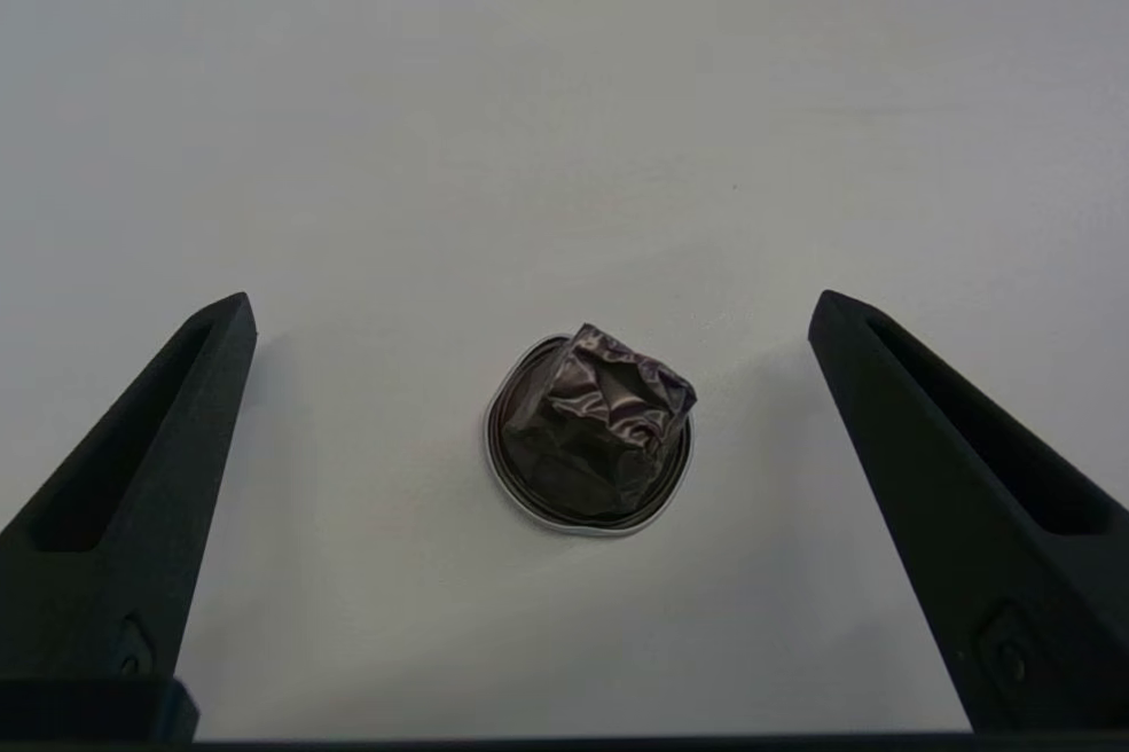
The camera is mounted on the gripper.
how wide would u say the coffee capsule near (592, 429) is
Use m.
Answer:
It measures about 0.034 m.
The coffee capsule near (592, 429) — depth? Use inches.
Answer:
4.2 in from the camera.
